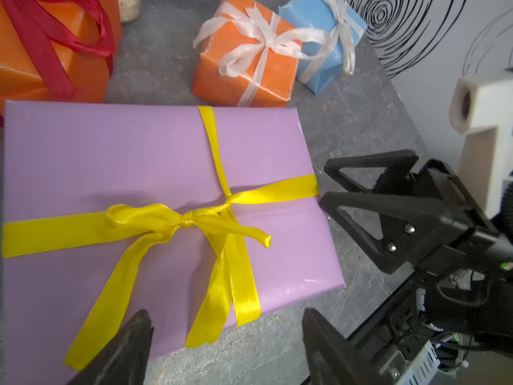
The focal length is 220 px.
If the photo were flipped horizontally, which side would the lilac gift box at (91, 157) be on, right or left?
right

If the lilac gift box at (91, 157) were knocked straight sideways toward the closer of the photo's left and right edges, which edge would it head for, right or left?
left

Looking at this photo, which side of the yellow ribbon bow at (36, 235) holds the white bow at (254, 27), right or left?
right

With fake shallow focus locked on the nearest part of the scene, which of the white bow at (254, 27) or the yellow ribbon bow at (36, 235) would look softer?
the white bow

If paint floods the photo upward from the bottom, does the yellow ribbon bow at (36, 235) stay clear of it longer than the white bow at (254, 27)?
no

